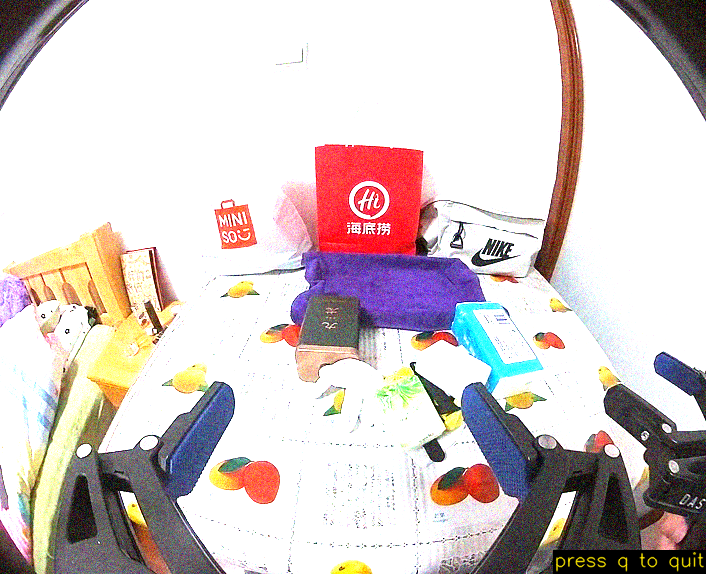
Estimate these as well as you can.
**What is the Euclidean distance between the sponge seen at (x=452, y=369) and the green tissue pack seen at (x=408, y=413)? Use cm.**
Roughly 7.1 centimeters.

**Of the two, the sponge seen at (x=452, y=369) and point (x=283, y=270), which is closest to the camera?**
The sponge seen at (x=452, y=369).

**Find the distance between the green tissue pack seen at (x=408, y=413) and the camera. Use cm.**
Roughly 26.7 centimeters.

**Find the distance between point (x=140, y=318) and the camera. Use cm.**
Roughly 66.3 centimeters.

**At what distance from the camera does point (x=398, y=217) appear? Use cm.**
Roughly 56.5 centimeters.

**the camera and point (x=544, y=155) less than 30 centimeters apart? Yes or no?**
No.

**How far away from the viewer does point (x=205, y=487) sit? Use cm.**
Roughly 22.1 centimeters.

